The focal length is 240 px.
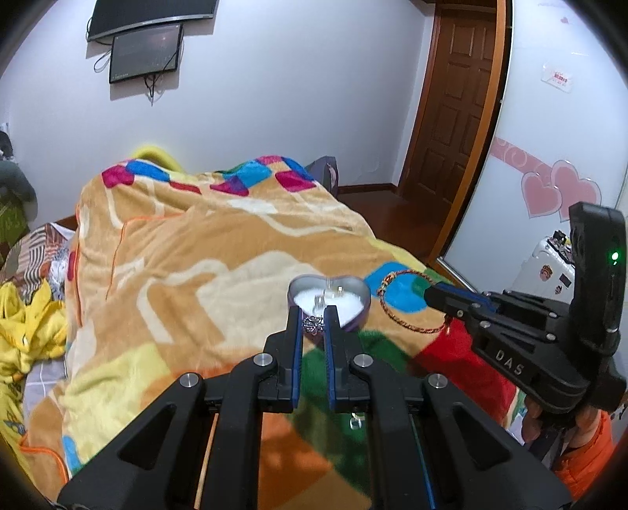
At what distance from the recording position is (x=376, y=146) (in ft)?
6.197

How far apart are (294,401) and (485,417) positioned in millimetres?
61

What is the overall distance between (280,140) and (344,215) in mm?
1062

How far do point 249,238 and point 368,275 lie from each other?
0.632 ft

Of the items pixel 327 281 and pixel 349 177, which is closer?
pixel 327 281

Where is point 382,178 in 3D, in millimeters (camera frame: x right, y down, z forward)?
(645, -709, 2173)

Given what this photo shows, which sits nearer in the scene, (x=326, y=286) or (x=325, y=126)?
(x=326, y=286)

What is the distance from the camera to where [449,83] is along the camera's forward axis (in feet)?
4.454

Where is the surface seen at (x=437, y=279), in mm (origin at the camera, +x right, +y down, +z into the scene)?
(213, 47, 378)

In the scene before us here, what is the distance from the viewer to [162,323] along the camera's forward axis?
0.232 m

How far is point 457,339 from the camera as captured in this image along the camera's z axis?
25.6 cm

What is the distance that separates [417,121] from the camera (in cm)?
177.6

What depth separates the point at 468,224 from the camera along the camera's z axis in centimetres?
108.2

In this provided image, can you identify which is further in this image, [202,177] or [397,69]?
[397,69]

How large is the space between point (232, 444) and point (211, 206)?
0.558 meters

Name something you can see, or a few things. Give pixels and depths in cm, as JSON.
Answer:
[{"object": "sparkly silver ornament", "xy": [313, 325], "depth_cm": 25.9}]

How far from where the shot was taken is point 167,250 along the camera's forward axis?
0.331 m

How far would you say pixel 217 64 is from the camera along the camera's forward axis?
0.953 meters
